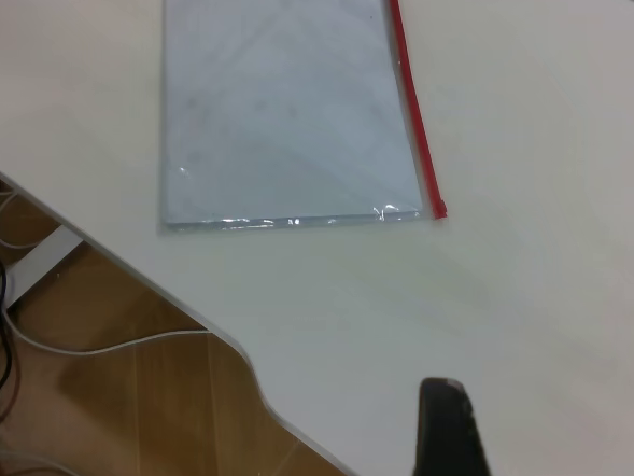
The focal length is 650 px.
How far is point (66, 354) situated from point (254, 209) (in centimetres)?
92.3

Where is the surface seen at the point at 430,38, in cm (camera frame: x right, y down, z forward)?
(11.3, -20.0, 66.1)

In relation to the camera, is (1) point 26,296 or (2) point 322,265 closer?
(2) point 322,265

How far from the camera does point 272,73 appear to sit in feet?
2.034

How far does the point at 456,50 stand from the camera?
65.5 cm

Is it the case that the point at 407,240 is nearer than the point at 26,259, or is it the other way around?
the point at 407,240

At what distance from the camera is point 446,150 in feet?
1.938

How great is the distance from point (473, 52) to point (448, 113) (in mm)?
87

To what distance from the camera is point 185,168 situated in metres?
0.558

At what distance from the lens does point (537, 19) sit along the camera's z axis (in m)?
0.686

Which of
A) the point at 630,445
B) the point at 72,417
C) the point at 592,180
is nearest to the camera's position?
the point at 630,445

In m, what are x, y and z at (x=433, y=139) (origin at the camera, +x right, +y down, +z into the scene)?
(0.106, -0.090, 0.596)

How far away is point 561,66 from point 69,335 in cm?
106.7

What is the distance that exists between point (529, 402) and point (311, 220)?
21.8 cm

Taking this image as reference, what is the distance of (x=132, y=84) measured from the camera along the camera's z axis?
600 mm

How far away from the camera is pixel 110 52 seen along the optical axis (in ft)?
2.027

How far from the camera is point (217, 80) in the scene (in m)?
0.610

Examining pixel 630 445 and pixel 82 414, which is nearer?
pixel 630 445

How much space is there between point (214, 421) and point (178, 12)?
0.839 m

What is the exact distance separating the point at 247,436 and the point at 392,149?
830 millimetres

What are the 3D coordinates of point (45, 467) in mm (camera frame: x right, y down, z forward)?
(-494, 419, 1202)

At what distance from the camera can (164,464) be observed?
3.991ft

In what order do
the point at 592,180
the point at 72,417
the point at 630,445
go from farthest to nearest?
the point at 72,417 > the point at 592,180 > the point at 630,445
